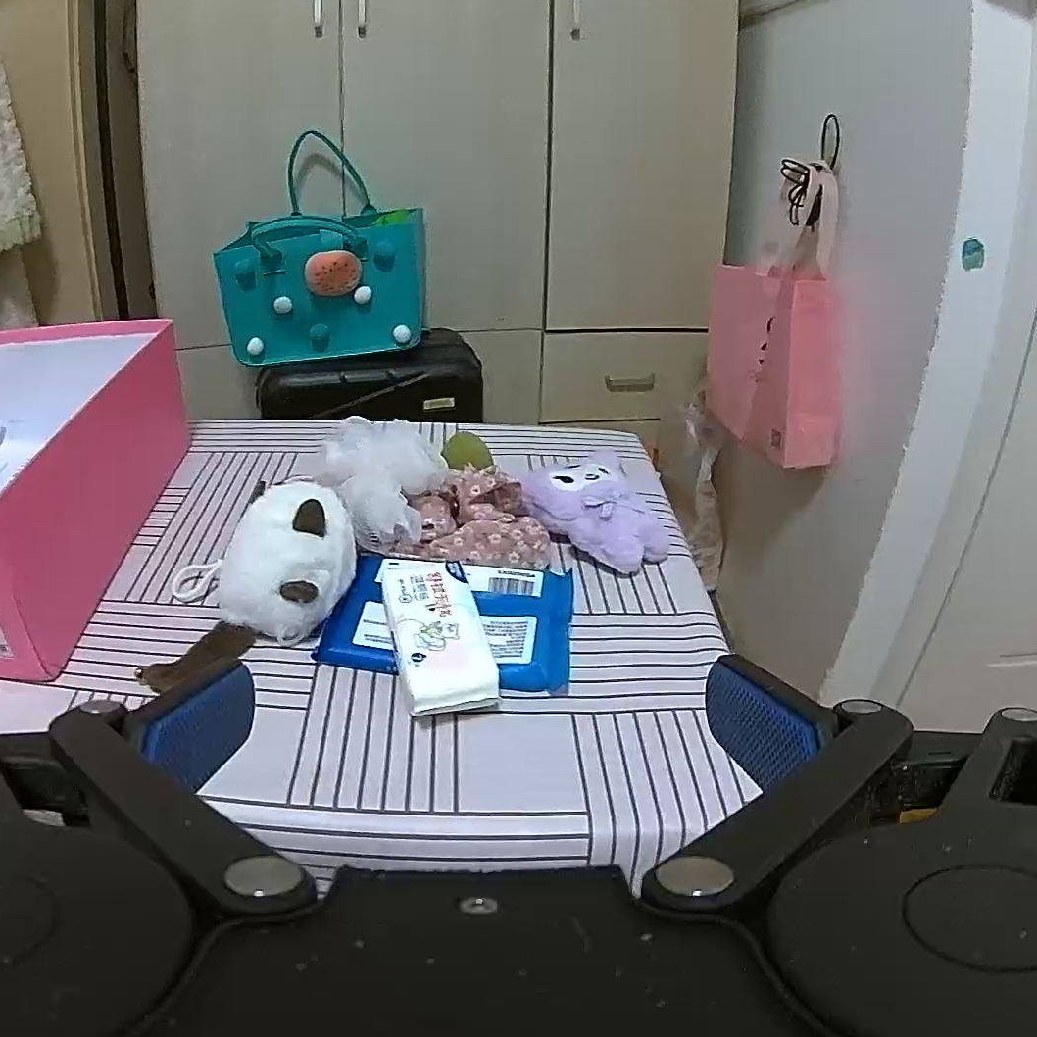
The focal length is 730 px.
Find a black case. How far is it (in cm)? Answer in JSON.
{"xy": [430, 381], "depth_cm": 105.1}
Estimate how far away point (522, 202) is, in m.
1.128
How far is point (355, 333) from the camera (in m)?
1.029
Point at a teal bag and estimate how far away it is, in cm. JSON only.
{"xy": [354, 301], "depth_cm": 100.4}
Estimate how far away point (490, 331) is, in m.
1.240
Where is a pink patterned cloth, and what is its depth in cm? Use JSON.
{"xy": [474, 522], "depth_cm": 42.0}
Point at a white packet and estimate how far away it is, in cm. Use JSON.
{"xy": [447, 664], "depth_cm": 32.4}
